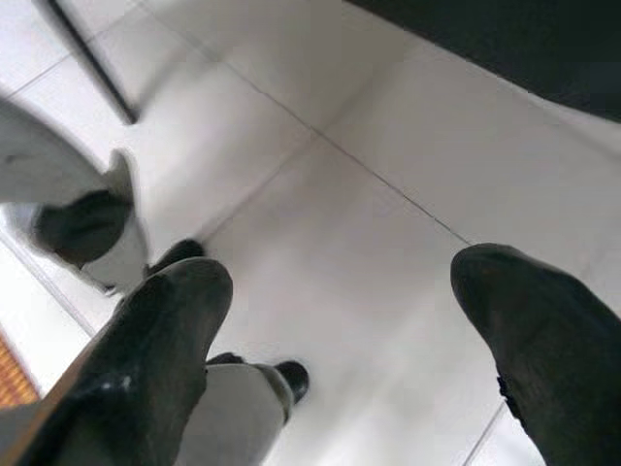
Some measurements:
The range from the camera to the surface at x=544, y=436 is 72 mm.
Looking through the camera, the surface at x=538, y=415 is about 73 mm away.
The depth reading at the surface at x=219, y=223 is 749 mm.
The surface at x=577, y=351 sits 64 mm from the camera.
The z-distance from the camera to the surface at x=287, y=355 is 650 mm.
